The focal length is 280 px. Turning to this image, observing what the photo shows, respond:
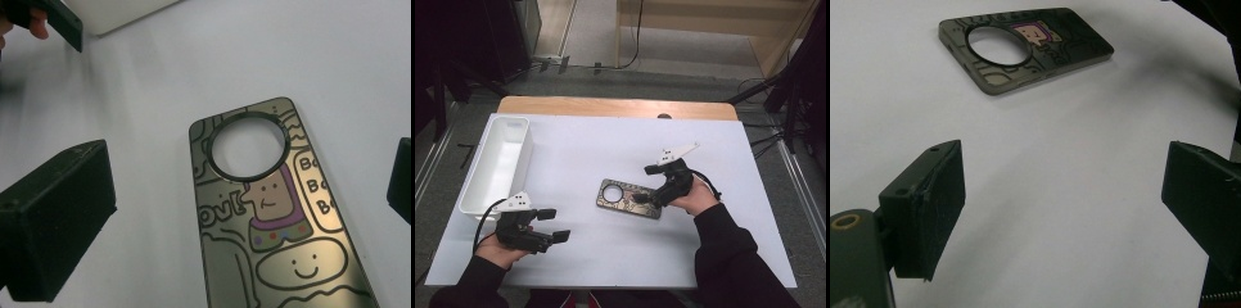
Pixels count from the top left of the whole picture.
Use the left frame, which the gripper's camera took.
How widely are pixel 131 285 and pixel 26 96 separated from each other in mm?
253

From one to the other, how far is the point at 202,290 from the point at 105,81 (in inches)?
8.87

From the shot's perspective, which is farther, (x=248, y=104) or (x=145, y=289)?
(x=248, y=104)

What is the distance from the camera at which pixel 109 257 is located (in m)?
0.184

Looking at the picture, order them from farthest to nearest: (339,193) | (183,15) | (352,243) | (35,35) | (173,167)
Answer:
(183,15) → (35,35) → (173,167) → (339,193) → (352,243)

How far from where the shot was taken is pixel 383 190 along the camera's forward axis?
6.07 inches

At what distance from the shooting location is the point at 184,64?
271 mm

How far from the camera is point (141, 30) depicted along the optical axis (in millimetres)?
327

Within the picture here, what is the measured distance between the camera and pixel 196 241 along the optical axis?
17.2 cm

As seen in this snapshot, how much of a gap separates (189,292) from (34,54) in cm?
35.5

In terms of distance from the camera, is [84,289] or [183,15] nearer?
[84,289]

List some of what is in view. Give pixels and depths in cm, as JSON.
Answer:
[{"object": "phone case", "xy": [274, 217], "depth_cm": 15.4}]

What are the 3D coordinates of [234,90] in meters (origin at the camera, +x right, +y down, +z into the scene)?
(0.025, -0.053, 0.233)

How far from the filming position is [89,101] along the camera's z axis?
0.282 meters

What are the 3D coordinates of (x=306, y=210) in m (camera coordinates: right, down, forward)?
(0.057, 0.031, 0.152)

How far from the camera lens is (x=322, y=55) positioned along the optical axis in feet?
0.741

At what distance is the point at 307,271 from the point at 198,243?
66 mm

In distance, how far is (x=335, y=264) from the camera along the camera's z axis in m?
0.132
